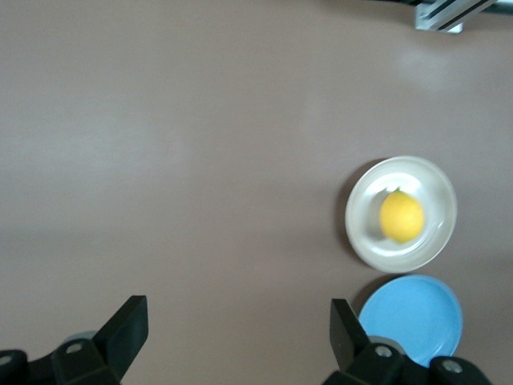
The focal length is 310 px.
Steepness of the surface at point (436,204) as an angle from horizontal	16 degrees
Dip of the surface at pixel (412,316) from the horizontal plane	1 degree
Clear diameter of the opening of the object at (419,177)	0.188 m
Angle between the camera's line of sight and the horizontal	83 degrees
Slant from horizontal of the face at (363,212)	5 degrees
